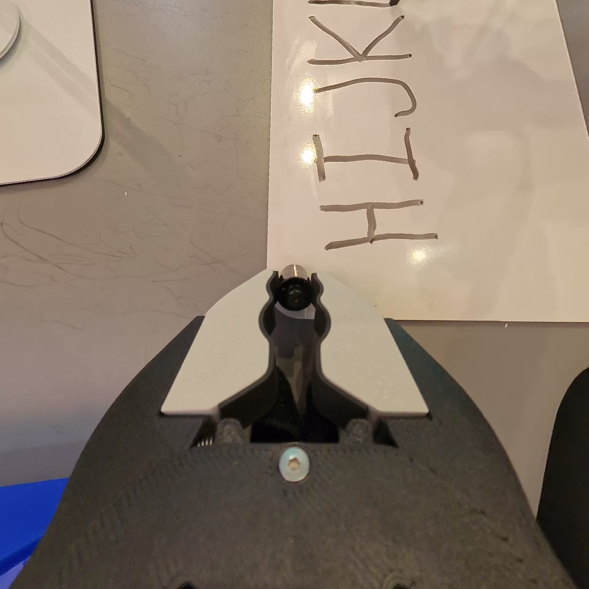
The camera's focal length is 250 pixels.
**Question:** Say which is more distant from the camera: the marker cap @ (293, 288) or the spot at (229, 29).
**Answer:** The spot at (229, 29).

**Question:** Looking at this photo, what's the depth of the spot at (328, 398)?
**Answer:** About 7.0 centimeters.

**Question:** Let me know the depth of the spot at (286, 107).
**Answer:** About 16.9 centimeters.

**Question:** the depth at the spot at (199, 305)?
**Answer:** About 14.3 centimeters.

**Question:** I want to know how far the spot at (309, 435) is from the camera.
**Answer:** About 13.2 centimeters.

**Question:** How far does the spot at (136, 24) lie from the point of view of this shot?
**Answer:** About 17.4 centimeters.

